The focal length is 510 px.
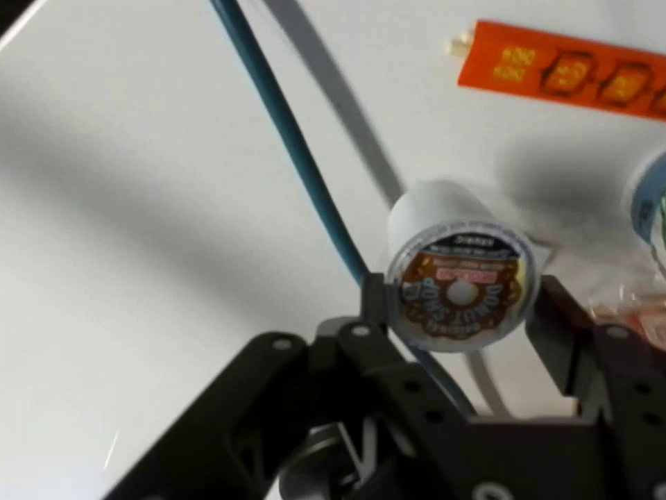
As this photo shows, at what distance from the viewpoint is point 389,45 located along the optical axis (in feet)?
0.67

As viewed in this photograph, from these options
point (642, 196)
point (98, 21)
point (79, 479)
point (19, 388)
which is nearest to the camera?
point (98, 21)

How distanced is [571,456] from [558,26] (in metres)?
0.18

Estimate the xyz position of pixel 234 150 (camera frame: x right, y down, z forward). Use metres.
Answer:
(-0.044, -0.045, 0.233)

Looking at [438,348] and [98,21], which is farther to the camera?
[98,21]

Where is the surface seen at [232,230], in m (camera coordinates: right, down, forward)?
(-0.050, -0.010, 0.259)

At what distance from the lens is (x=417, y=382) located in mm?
96

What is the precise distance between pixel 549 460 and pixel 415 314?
0.08m

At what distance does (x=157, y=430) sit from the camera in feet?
1.17

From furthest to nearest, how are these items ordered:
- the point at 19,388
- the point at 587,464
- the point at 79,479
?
the point at 79,479
the point at 19,388
the point at 587,464

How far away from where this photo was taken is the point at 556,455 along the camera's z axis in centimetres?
8.6

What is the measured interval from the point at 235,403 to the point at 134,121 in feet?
0.54

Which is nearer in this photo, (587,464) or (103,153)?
(587,464)

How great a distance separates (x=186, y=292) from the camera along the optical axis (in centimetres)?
28.3

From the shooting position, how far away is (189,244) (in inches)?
10.40

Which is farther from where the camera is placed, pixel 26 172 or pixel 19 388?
pixel 19 388

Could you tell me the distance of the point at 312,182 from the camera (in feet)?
0.68

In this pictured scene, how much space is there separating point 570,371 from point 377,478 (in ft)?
0.24

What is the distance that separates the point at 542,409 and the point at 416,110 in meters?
0.25

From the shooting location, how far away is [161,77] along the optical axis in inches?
8.37

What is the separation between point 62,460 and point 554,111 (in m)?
0.39

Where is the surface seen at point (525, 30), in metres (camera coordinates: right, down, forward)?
(0.078, -0.088, 0.201)

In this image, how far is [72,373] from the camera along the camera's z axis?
1.053 feet
